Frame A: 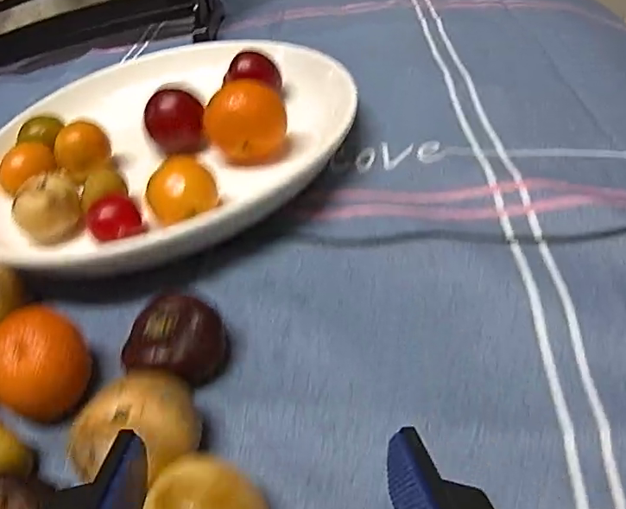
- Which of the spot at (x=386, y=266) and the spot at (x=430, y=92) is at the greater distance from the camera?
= spot at (x=430, y=92)
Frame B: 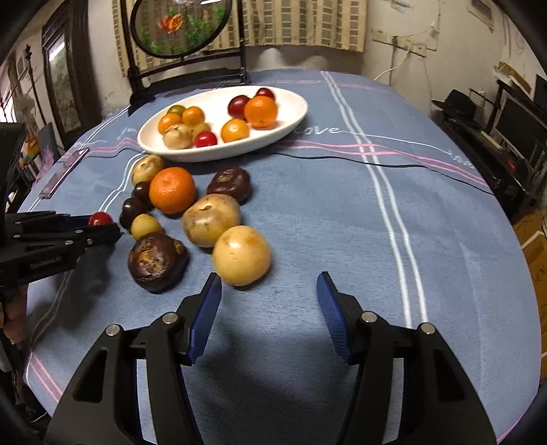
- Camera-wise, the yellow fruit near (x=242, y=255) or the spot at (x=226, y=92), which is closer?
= yellow fruit near (x=242, y=255)
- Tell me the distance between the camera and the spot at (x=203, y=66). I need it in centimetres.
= 91.5
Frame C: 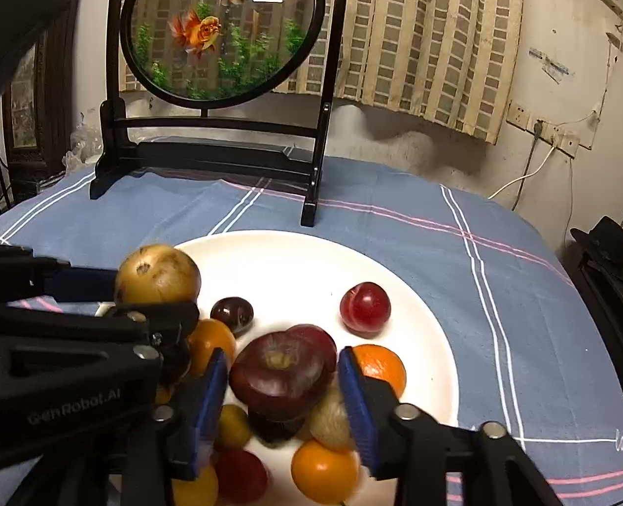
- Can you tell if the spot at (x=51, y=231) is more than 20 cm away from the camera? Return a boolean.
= True
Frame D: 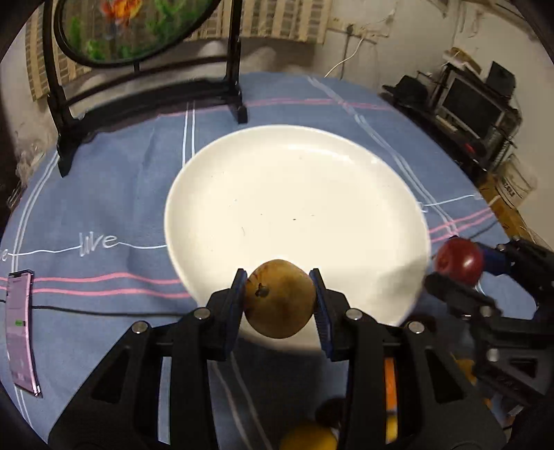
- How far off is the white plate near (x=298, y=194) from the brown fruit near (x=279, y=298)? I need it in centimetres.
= 14.9
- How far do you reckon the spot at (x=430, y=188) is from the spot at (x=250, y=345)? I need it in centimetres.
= 31.9
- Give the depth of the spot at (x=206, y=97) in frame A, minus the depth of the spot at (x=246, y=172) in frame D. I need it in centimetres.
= 14.3
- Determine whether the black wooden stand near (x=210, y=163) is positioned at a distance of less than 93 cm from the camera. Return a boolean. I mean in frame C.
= True
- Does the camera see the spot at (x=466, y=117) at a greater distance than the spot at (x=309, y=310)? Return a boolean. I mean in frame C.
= True
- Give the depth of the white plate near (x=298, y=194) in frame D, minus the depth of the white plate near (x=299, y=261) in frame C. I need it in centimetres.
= -4.9
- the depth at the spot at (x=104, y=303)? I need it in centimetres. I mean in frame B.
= 12.2
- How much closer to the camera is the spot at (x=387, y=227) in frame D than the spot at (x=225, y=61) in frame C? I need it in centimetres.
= 12.9
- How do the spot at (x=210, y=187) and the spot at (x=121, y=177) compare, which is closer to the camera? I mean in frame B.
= spot at (x=210, y=187)
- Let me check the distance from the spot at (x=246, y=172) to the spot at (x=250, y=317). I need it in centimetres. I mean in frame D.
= 16.9
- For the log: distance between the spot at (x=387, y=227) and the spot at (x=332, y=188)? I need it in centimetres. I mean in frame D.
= 7.6
